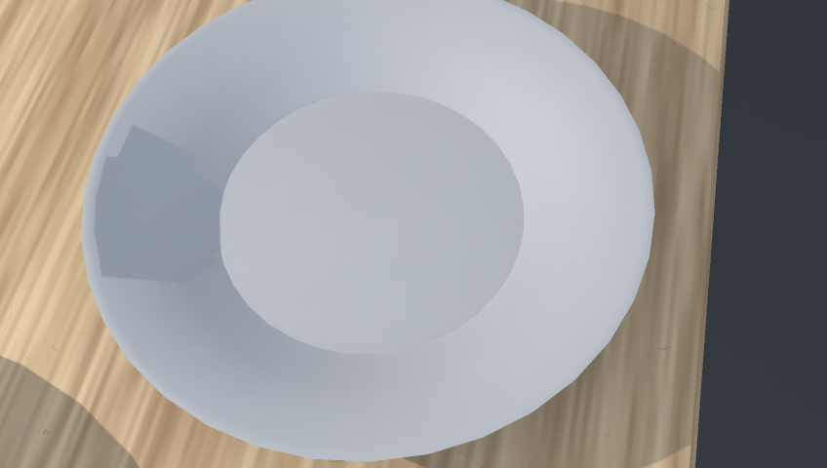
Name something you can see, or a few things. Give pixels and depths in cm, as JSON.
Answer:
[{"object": "plate", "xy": [368, 222], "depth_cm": 31.2}]

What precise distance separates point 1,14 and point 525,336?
0.767 feet

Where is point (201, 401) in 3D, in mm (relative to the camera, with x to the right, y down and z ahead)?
(-58, 45, 266)

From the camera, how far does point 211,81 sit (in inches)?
12.96

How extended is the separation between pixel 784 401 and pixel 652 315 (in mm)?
859

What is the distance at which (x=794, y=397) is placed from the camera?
1075 mm

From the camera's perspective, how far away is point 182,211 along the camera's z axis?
31.1cm

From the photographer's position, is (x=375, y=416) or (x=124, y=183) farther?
(x=124, y=183)

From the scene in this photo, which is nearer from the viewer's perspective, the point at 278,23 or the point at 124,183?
the point at 124,183

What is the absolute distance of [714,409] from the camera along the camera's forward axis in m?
1.070

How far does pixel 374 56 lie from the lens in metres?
0.340

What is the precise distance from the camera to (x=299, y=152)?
327mm

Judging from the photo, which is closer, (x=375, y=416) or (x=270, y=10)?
(x=375, y=416)

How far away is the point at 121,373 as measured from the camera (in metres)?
0.293

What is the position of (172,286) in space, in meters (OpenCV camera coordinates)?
(-0.072, 0.016, 0.294)

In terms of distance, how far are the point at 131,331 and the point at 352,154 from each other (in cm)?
9.4

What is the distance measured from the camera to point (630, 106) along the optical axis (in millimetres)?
338
